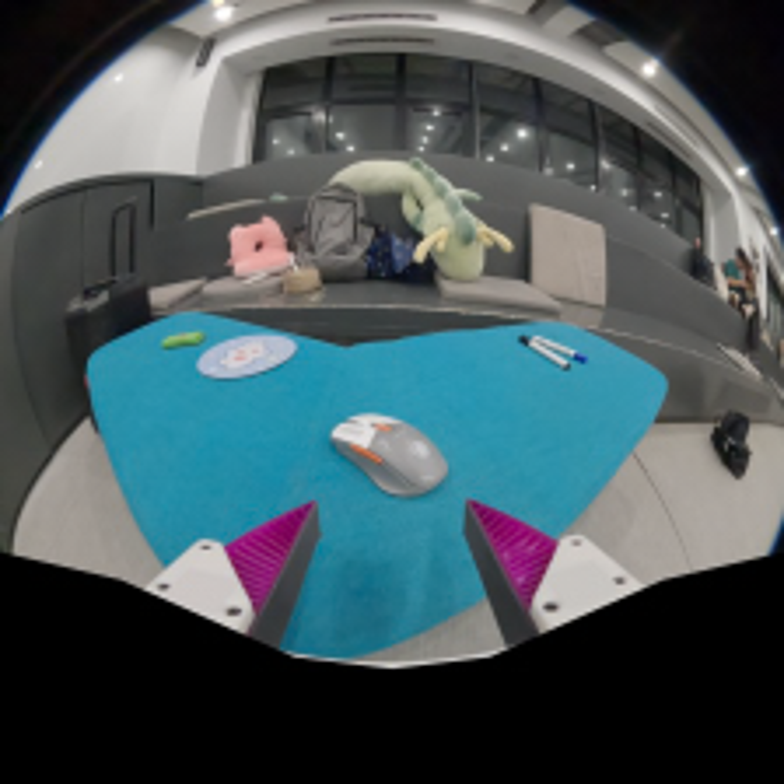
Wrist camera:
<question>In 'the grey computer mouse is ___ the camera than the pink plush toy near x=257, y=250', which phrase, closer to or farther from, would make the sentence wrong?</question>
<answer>farther from</answer>
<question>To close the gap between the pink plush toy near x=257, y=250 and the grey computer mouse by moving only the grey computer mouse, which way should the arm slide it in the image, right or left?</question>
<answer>left</answer>
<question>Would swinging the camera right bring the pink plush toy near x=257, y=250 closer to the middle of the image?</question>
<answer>no</answer>
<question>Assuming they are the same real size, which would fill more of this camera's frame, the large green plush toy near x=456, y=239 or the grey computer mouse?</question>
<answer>the grey computer mouse</answer>
